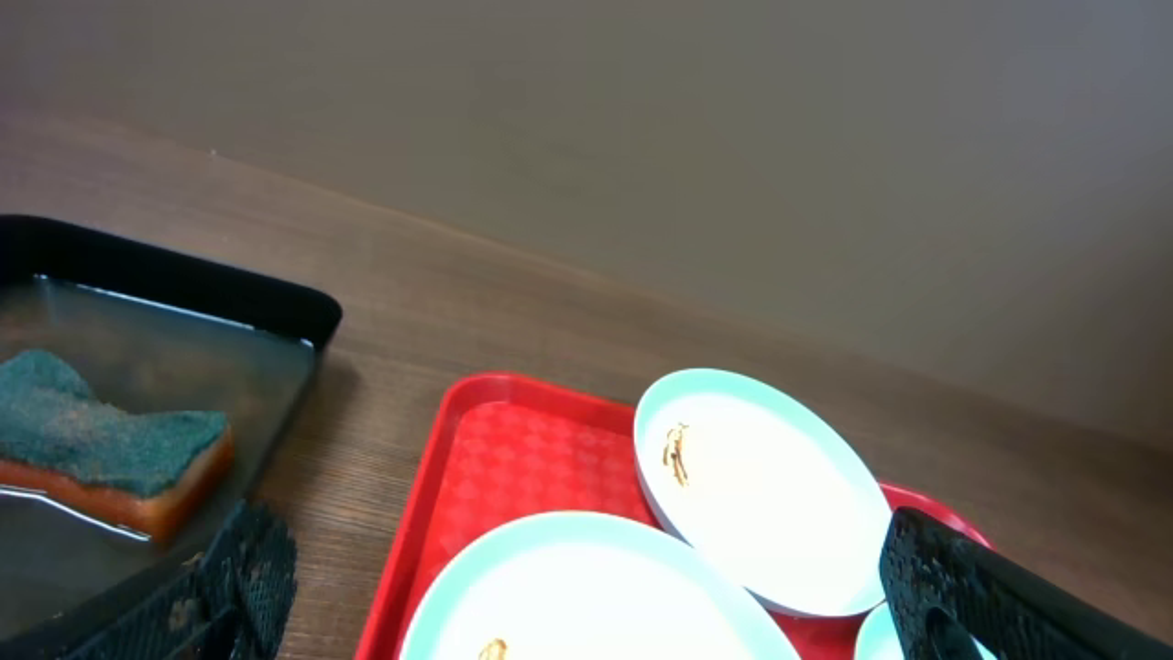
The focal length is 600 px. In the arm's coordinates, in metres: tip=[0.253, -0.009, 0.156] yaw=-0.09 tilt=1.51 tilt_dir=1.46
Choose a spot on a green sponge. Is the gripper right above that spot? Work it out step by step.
Green sponge: pixel (120, 450)
Going straight down, the gripper lands: below the picture
Offset right in the picture: about -0.144 m
Offset up in the picture: about 0.112 m
Picture right, in the arm's axes = (cos(yaw), sin(yaw)) = (cos(-0.09), sin(-0.09)) = (0.996, -0.090)
Picture up, in the arm's axes = (-sin(yaw), cos(yaw)) = (0.090, 0.996)
Move = offset right * picture right + offset up * picture up = -0.144 * (0.996, -0.090) + 0.112 * (0.090, 0.996) = (-0.133, 0.125) m
Target = tip + move = (0.253, -0.009) + (-0.133, 0.125) = (0.120, 0.116) m
Distance to move = sqrt((-0.133)^2 + 0.125^2) = 0.183 m
Lined up (within 0.02 m)? 0.183 >= 0.02, so no
